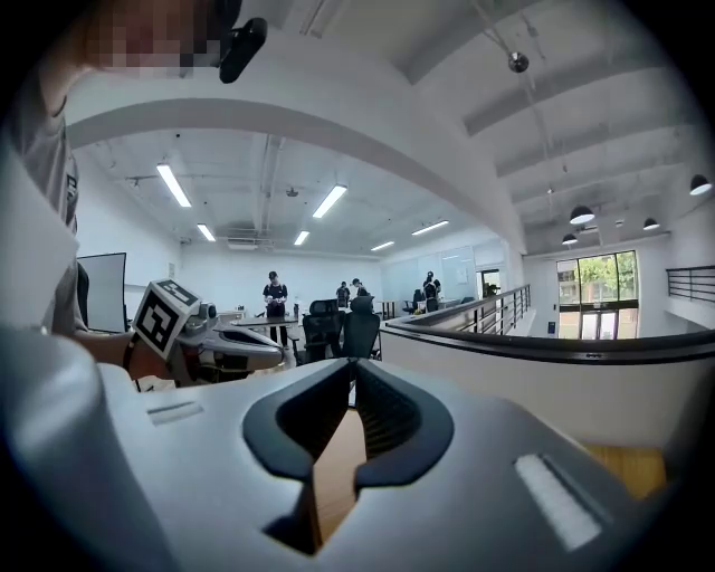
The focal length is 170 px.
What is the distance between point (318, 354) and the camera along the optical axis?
174.5cm

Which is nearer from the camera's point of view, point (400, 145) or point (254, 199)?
point (400, 145)

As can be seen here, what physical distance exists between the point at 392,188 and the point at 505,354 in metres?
4.240

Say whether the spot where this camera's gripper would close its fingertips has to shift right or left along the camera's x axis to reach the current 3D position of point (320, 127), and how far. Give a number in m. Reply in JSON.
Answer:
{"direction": "left", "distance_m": 0.208}

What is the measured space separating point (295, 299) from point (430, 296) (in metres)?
4.628

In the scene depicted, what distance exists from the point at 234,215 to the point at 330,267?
381.8 cm

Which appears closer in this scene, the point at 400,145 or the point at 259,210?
the point at 400,145

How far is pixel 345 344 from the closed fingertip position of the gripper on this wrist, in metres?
1.688

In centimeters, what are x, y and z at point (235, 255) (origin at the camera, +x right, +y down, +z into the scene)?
(-430.3, -96.8, 521.9)

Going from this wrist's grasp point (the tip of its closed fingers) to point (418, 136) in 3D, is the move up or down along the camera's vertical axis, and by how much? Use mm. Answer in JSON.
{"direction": "up", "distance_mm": 1348}

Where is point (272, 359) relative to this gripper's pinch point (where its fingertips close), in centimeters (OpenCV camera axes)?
(-10.5, 4.9, 9.3)

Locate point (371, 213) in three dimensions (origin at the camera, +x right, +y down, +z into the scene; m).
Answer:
(0.474, -2.183, 5.143)

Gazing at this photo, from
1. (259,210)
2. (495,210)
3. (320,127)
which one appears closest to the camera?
(320,127)

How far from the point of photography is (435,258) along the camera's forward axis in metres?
5.328

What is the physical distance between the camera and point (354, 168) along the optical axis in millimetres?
3019

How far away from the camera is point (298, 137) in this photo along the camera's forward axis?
83.5cm

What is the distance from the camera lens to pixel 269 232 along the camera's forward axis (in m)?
5.474

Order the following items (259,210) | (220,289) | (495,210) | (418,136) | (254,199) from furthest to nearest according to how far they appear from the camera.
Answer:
(220,289), (259,210), (254,199), (495,210), (418,136)

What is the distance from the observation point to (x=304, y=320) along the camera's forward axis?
1693 mm

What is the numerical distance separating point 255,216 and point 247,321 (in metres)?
3.022

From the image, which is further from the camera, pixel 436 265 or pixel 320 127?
pixel 436 265

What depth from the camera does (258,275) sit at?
5.603m

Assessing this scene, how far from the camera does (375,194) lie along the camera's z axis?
4.073 m

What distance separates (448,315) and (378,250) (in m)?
5.638

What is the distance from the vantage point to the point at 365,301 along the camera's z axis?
5.093 ft

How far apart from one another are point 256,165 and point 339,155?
150.4cm

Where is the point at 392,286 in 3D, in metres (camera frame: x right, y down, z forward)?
(1.416, 0.157, 6.530)
